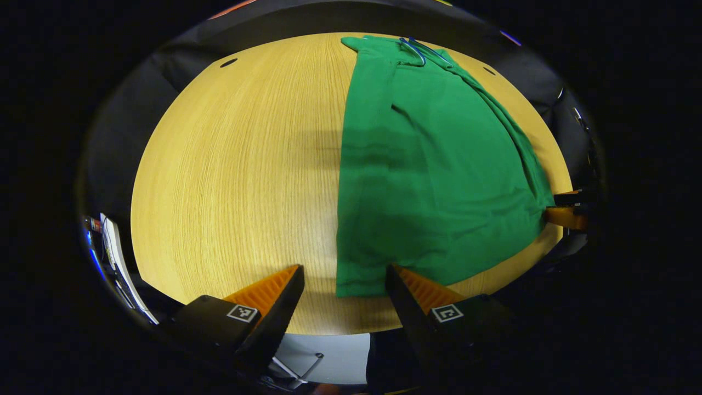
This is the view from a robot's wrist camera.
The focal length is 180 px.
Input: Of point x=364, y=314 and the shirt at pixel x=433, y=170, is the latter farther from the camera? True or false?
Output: true
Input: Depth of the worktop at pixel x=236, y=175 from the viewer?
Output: roughly 152 mm
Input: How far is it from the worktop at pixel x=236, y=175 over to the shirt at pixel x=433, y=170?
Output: roughly 202 mm
